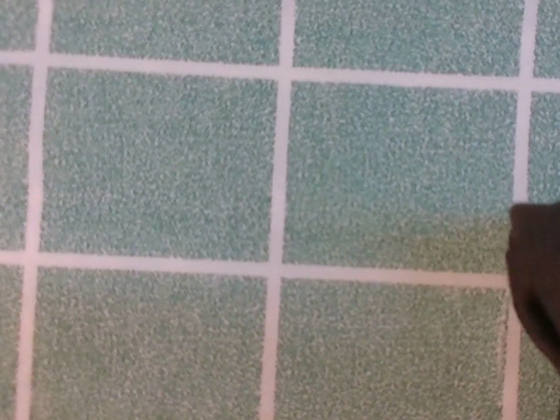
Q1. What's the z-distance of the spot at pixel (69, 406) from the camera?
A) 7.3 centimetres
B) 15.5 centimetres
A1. B

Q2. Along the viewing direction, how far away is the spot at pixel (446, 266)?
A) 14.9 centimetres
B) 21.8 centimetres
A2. A

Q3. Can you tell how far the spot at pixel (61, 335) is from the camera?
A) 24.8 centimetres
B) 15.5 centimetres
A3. B

